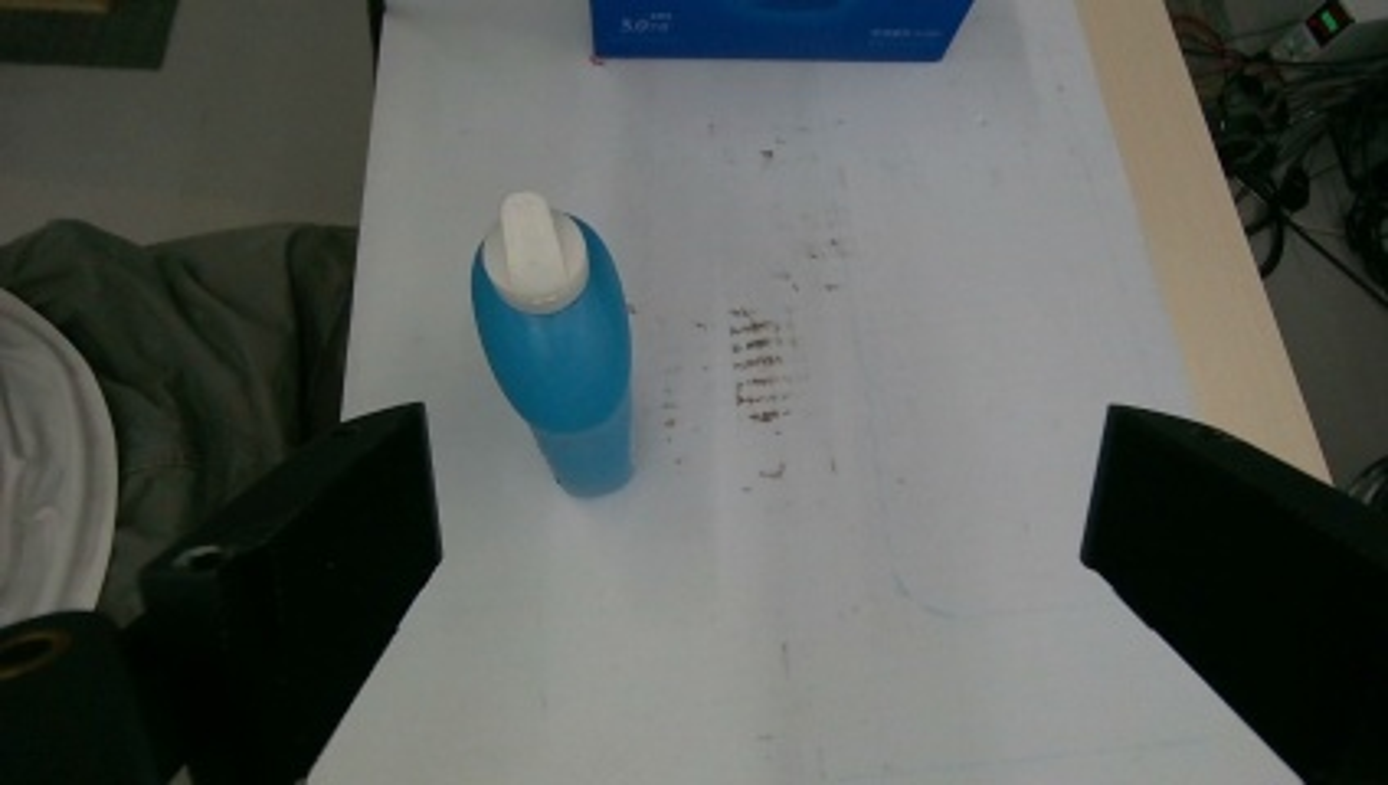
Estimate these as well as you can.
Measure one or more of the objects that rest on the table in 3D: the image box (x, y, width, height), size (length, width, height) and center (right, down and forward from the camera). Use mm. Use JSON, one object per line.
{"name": "blue bottle", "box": [471, 193, 164, 304], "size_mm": [65, 50, 196], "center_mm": [-51, 1, 307]}

